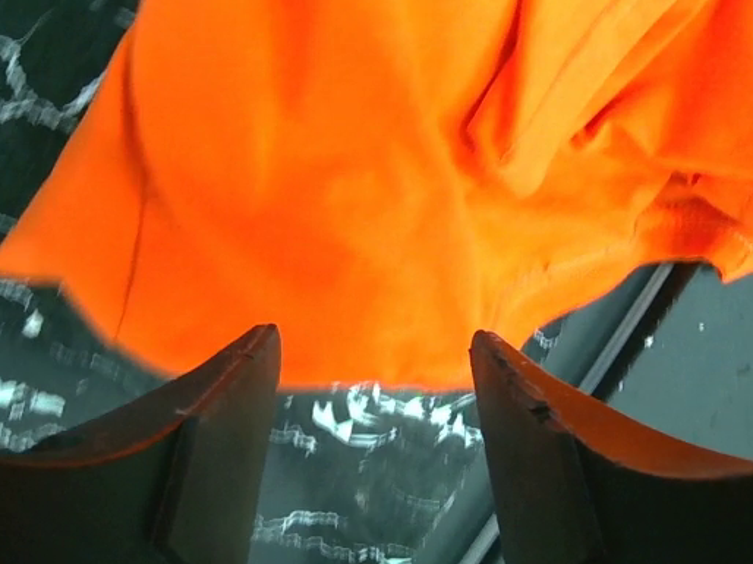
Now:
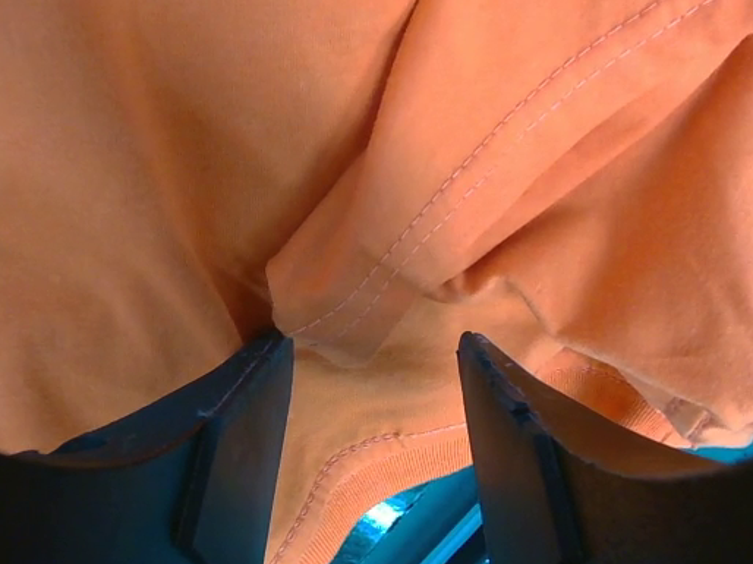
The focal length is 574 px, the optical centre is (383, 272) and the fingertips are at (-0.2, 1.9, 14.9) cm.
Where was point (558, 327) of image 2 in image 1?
[655, 150]
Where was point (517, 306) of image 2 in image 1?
[625, 141]
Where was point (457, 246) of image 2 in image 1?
[575, 111]
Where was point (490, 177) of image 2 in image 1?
[592, 58]
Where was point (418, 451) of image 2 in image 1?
[561, 283]
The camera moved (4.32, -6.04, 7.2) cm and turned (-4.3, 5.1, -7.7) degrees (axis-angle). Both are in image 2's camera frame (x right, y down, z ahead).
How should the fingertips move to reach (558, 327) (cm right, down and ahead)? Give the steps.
In image 1: (655, 150)
Lens distortion: small
Without the rotation = (655, 150) rotated by (4.3, -5.1, 7.7) degrees = (615, 144)
Shift in y = 144 - 327 = -183 px
Pixels from centre = 144 - 272 = -128 px
Depth = (focal length · move down - pixels from centre · move ahead) / shift = (574 · (-6.04) - (-128) · 7.2) / (-183) = (-3466.96 - (-921.6)) / (-183) = -2545.36 / (-183) = 13.9 cm
Right of the camera = (x - centre x) · depth / focal length = (558 - 383) · 13.9 / 574 = 4.2 cm
Down from the camera = (y - centre y) · depth / focal length = (327 - 272) · 13.9 / 574 = 1.3 cm
From the fingertips = (right, down, depth) - fingertips = (4.2, 1.3, 13.9) - (-0.2, 1.9, 14.9) = (4.4, -0.6, -1.0) cm
Would the fingertips close on that exact spot? maybe
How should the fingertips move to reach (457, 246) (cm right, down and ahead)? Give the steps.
In image 1: (575, 111)
Lens distortion: small
Without the rotation = (575, 111) rotated by (4.3, -5.1, 7.7) degrees = (546, 93)
Shift in y = 93 - 246 = -153 px
Pixels from centre = 93 - 272 = -179 px
Depth = (focal length · move down - pixels from centre · move ahead) / shift = (574 · (-6.04) - (-179) · 7.2) / (-153) = (-3466.96 - (-1288.8)) / (-153) = -2178.16 / (-153) = 14.2 cm
Right of the camera = (x - centre x) · depth / focal length = (457 - 383) · 14.2 / 574 = 1.8 cm
Down from the camera = (y - centre y) · depth / focal length = (246 - 272) · 14.2 / 574 = -0.6 cm
From the fingertips = (right, down, depth) - fingertips = (1.8, -0.6, 14.2) - (-0.2, 1.9, 14.9) = (2.0, -2.5, -0.7) cm
Would the fingertips close on that exact spot? no
